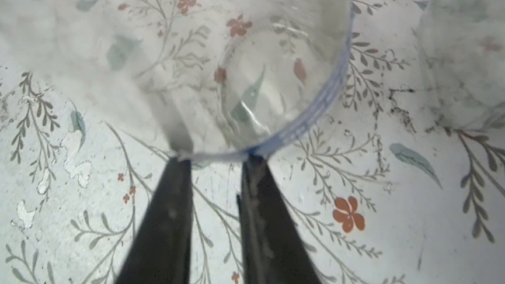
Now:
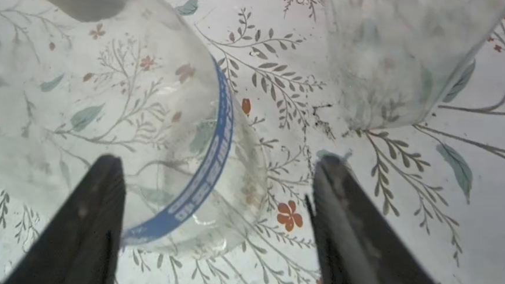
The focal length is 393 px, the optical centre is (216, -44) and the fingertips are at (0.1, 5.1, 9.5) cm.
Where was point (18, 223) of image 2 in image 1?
[34, 161]
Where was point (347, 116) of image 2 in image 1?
[434, 108]
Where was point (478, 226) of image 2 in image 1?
out of view
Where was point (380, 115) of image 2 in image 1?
[483, 114]
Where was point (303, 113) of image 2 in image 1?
[376, 94]
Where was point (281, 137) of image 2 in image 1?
[345, 119]
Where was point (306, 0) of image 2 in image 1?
out of view
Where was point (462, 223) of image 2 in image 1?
out of view
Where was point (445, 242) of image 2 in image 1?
out of view
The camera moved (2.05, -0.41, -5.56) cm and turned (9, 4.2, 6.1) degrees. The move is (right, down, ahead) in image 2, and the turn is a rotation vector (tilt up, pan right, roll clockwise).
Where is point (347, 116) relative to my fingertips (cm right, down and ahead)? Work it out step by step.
Match in image 1: (434, 108)
Lens distortion: small
Corrected for the turn = (434, 108) rotated by (-9, -4.2, -6.1) degrees = (430, 152)
Disparity in x = 430 - 347 = 83 px
Pixels from centre = 430 - 216 = 214 px
Depth = (focal length · move right - pixels from centre · move ahead) / disparity = (393 · 2.05 - 214 · (-5.56)) / 83 = (805.65 - (-1189.84)) / 83 = 1995.49 / 83 = 24.0 cm
Right of the camera ≈ 8.0 cm
Down from the camera ≈ 9.2 cm
Offset = (right, down, depth) - fingertips = (8.0, 9.2, 24.0) - (0.1, 5.1, 9.5) = (7.9, 4.1, 14.5) cm
Between the fingers? no
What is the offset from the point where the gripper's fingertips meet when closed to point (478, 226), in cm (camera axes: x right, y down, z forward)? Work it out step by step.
Match in image 1: out of view, so can't triangulate
Estimated depth ≈ 20.3 cm
Right of the camera ≈ 13.6 cm
Down from the camera ≈ 13.1 cm
Offset = (right, down, depth) - fingertips = (13.6, 13.1, 20.3) - (0.1, 5.1, 9.5) = (13.5, 8.0, 10.8) cm
Between the fingers? no
